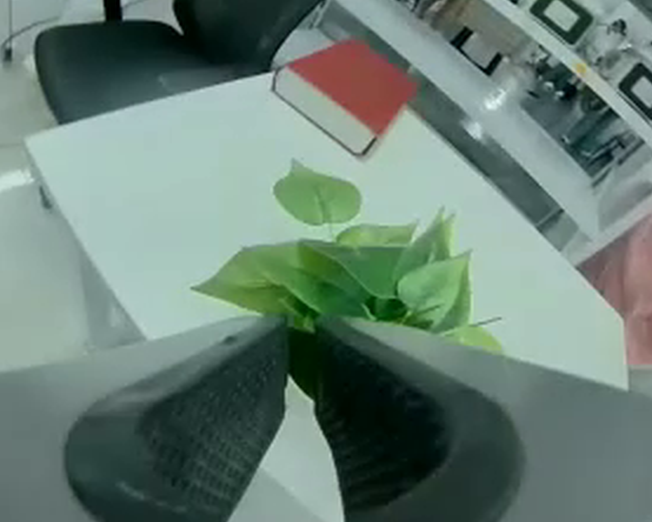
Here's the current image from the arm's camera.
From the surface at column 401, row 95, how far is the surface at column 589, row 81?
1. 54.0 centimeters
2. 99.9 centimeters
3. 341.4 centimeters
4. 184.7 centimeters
2

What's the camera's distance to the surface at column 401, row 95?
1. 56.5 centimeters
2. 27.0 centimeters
1

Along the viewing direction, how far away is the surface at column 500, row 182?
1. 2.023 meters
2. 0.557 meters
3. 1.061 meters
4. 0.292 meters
1

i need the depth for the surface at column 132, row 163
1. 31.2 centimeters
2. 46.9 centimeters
1

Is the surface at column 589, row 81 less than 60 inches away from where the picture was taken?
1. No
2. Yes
2

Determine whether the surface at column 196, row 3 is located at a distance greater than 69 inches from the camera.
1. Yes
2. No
2

